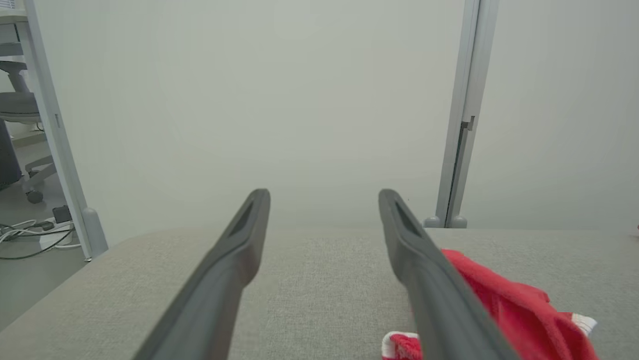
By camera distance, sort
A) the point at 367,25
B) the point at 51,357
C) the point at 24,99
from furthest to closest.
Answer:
the point at 24,99
the point at 367,25
the point at 51,357

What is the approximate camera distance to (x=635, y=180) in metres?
0.65

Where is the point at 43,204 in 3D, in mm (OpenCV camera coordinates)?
(-1334, 117, 1385)

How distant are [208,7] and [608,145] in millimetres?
974

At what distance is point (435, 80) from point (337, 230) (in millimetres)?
411

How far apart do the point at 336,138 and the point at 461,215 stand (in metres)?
0.39

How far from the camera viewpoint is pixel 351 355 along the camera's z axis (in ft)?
0.79

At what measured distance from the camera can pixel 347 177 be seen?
2.357 feet

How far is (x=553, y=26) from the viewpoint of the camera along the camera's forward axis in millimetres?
556

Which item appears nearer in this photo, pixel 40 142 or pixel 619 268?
pixel 619 268

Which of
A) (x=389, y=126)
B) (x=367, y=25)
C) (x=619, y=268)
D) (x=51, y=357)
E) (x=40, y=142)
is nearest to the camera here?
(x=51, y=357)

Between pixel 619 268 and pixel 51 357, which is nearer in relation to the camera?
pixel 51 357

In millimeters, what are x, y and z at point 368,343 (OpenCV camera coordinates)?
(44, 146, 251)

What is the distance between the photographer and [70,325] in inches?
11.46

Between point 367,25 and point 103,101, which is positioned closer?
point 367,25

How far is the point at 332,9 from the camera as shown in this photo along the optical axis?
23.21 inches

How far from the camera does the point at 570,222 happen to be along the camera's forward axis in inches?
27.69

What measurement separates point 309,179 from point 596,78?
693mm

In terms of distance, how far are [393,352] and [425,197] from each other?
55.4 cm

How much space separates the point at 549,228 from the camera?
0.71 metres

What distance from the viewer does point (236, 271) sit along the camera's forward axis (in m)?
0.08

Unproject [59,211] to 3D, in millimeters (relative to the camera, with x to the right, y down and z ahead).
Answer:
(-1053, 129, 1164)

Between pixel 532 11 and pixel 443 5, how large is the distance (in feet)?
0.61
